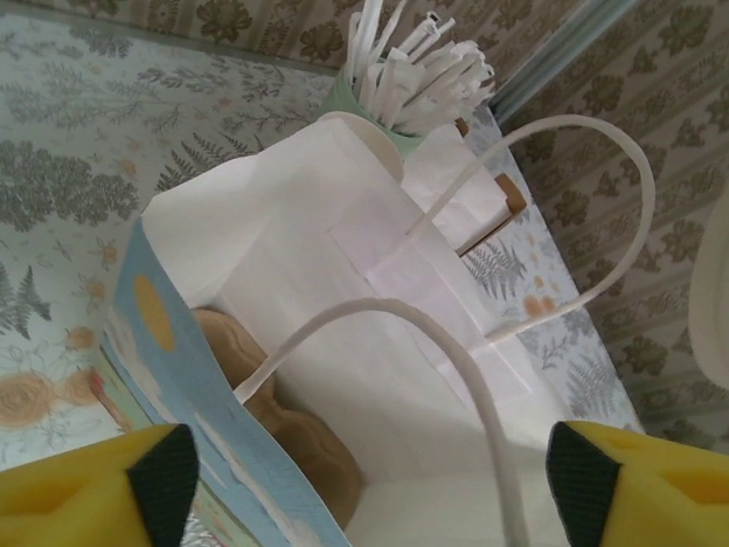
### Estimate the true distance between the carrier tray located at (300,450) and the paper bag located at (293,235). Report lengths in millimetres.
Roughly 196mm

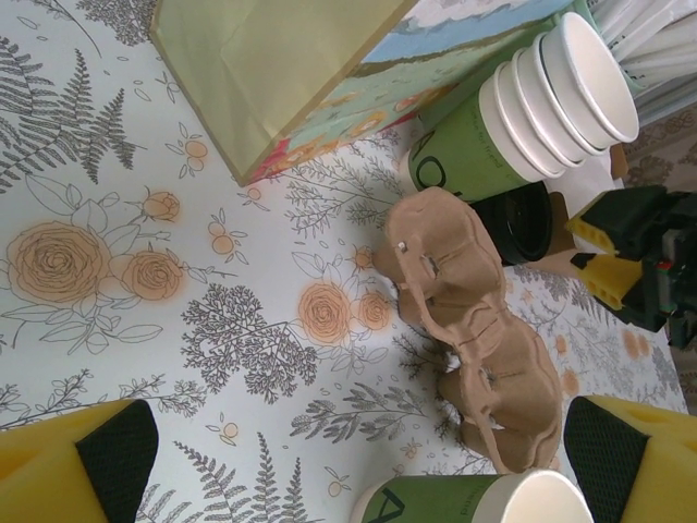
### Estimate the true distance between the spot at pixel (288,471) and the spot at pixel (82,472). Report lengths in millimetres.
Roughly 180mm

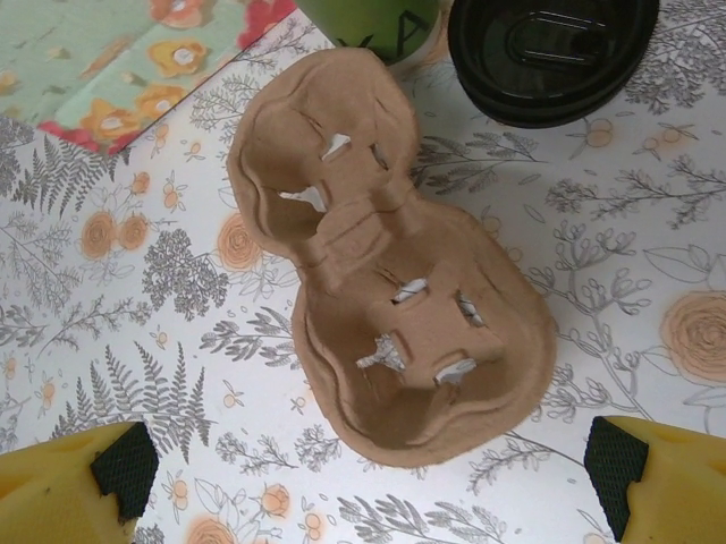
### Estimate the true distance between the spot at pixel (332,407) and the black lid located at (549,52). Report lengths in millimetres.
Roughly 199mm

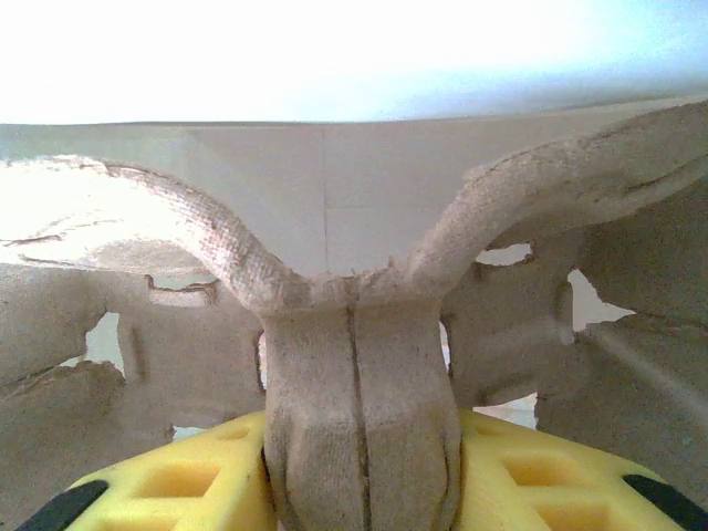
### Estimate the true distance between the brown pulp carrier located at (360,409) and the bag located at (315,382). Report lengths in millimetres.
Roughly 8mm

